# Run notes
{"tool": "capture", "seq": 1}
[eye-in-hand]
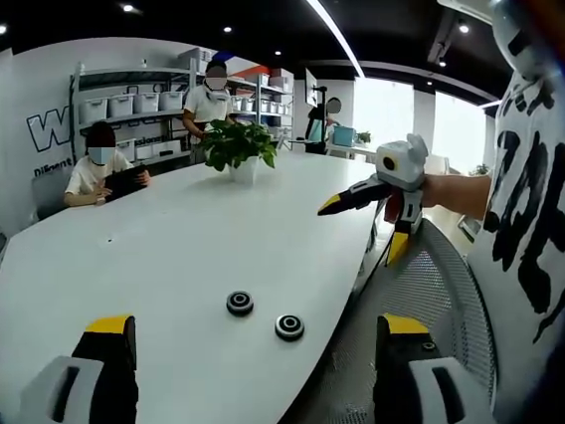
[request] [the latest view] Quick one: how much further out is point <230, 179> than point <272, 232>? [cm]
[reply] 45.4
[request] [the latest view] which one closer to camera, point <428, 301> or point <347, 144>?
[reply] point <428, 301>
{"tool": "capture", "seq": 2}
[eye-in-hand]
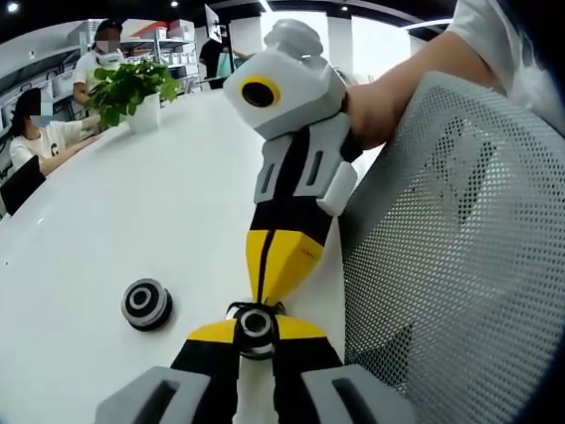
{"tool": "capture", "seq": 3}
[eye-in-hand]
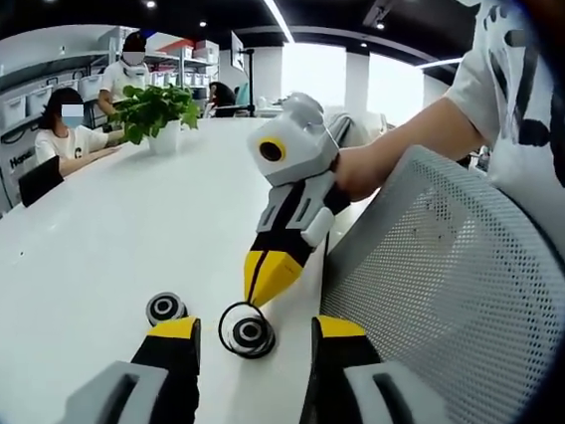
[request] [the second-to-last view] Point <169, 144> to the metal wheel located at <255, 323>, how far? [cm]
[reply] 47.1
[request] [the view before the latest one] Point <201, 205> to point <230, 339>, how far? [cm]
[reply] 18.9
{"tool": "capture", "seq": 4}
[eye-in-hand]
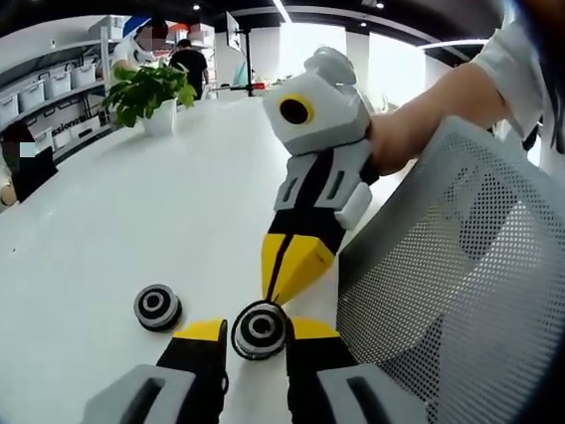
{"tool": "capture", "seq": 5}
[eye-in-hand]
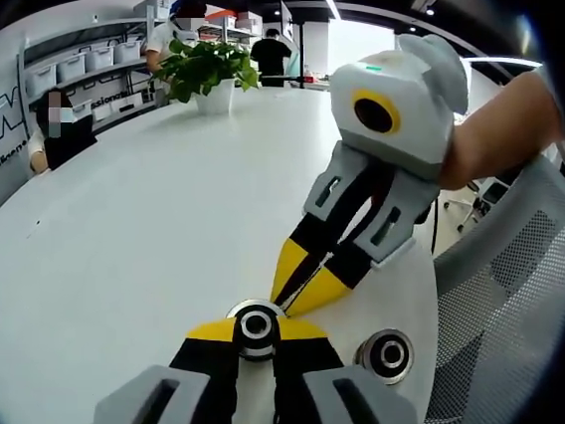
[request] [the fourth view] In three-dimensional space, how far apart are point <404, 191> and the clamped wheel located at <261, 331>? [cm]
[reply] 17.8
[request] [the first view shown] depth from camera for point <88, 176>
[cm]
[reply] 72.6
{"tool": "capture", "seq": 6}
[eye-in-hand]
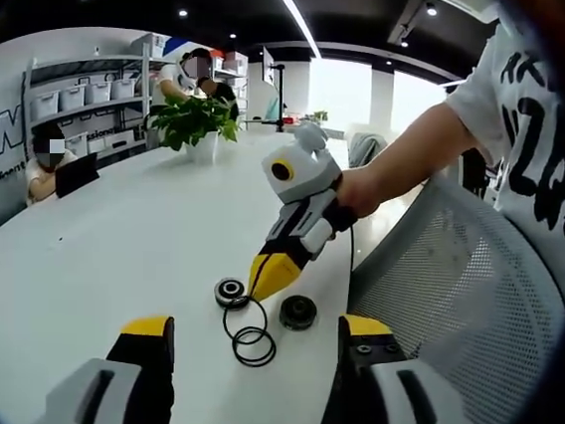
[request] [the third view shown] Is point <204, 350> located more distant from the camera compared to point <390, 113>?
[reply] nope
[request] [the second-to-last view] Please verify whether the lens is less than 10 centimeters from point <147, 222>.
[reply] nope
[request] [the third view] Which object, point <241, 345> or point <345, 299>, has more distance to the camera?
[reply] point <345, 299>
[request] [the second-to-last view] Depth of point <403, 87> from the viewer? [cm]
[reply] 7.2
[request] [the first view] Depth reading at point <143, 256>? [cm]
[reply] 41.5
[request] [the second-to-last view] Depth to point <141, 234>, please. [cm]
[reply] 19.8
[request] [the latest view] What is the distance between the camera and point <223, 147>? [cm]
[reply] 109.8
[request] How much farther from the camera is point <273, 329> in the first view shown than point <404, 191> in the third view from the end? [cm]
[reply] 10.4
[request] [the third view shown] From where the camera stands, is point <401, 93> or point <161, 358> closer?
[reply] point <161, 358>
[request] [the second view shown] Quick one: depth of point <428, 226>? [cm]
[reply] 12.8
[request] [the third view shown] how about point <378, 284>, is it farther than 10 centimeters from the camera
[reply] yep
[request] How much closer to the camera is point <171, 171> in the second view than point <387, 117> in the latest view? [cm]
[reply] 421.0
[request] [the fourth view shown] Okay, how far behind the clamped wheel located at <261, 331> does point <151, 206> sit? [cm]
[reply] 14.9
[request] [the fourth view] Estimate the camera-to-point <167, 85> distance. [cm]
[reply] 53.9
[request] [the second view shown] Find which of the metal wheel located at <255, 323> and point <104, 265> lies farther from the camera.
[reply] point <104, 265>
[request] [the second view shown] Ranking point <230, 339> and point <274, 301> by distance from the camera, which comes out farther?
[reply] point <274, 301>
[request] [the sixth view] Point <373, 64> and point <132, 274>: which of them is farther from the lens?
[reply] point <373, 64>
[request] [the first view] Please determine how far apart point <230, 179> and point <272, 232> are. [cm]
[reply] 55.2
